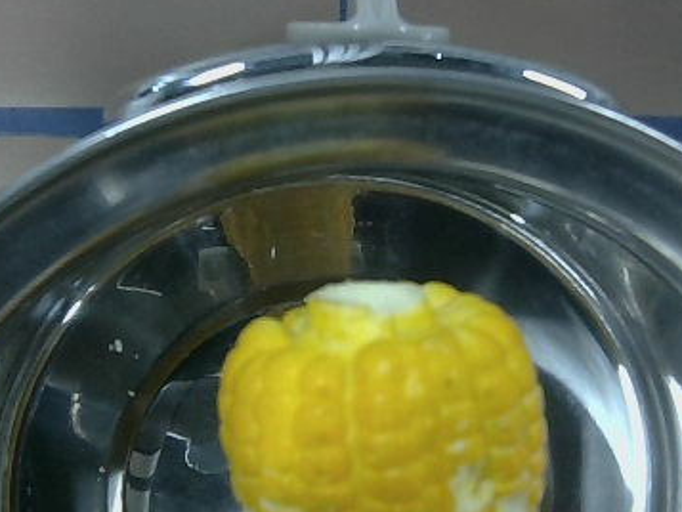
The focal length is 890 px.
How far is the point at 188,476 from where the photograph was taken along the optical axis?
0.259 meters

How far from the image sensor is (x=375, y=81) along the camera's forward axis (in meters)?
0.163

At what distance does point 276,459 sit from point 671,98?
22.9 centimetres

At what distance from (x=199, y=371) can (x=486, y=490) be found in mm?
137

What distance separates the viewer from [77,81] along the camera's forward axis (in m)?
0.283

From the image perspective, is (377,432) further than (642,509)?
No

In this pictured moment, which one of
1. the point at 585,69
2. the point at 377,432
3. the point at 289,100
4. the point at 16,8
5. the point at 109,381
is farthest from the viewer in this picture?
the point at 585,69

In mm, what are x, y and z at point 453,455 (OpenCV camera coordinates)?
(16, 29, 130)

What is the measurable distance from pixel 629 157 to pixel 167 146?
8.8cm

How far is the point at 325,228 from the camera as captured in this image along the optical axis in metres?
0.236

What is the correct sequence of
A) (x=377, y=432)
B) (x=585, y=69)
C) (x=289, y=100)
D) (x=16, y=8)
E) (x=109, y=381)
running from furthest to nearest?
(x=585, y=69) > (x=16, y=8) > (x=109, y=381) > (x=289, y=100) > (x=377, y=432)

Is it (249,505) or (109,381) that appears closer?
(249,505)

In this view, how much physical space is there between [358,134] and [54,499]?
0.475 feet

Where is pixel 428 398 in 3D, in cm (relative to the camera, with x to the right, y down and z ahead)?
(1.3, 2.1, 12.9)

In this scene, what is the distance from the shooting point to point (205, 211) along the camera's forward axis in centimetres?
17.8

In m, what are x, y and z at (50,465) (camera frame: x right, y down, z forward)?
(-0.080, 0.058, 0.242)

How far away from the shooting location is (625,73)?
0.302 m

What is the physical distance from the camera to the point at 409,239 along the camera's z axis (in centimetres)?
23.9

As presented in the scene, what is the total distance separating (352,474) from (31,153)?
19.7cm

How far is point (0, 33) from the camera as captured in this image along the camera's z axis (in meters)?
0.279

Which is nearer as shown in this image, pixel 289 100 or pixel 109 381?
pixel 289 100

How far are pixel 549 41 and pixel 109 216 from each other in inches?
7.26

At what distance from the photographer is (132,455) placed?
10.08 inches
